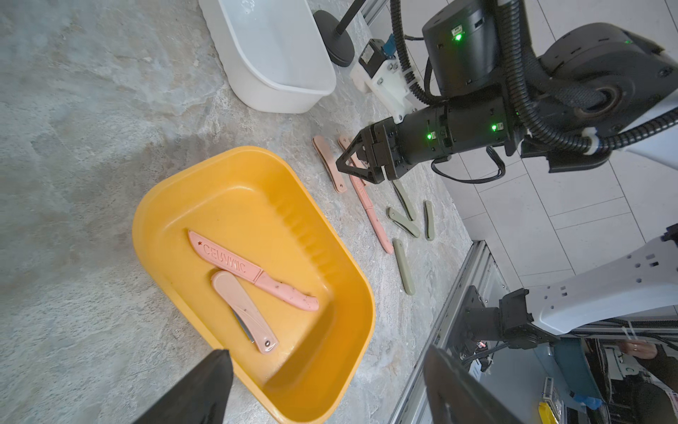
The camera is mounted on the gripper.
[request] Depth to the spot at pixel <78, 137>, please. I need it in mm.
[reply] 213 millimeters
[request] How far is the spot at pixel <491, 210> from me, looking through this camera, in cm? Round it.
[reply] 68 centimeters
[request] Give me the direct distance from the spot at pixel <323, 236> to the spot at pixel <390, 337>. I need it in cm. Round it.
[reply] 21 centimeters
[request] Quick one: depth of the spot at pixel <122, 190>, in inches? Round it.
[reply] 9 inches
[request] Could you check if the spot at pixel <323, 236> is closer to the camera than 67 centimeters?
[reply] yes
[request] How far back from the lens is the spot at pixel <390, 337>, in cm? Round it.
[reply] 38 centimeters
